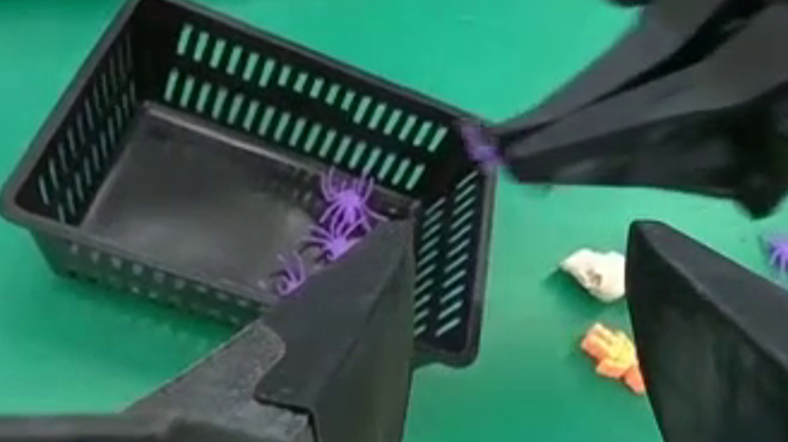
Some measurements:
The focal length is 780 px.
How far left or right of the fingertips is the black slatted plastic bin at (154, 169)?
131 mm left

How far is the black slatted plastic bin at (154, 169) from me, looking through this camera?
318 mm

